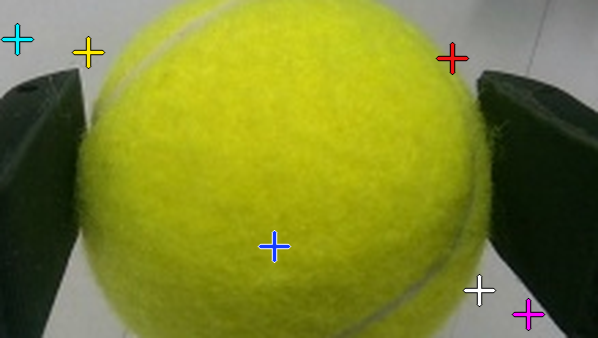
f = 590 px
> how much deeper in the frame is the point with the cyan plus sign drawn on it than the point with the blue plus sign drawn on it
~0.135 m
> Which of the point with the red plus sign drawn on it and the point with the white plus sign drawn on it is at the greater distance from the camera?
the point with the red plus sign drawn on it
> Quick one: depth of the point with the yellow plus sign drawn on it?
~0.206 m
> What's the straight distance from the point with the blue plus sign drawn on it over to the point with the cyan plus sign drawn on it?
~0.176 m
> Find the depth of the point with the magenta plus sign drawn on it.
~0.202 m
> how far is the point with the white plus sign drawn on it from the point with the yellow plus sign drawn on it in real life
~0.157 m
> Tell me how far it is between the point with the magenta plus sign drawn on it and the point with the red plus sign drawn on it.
~0.101 m
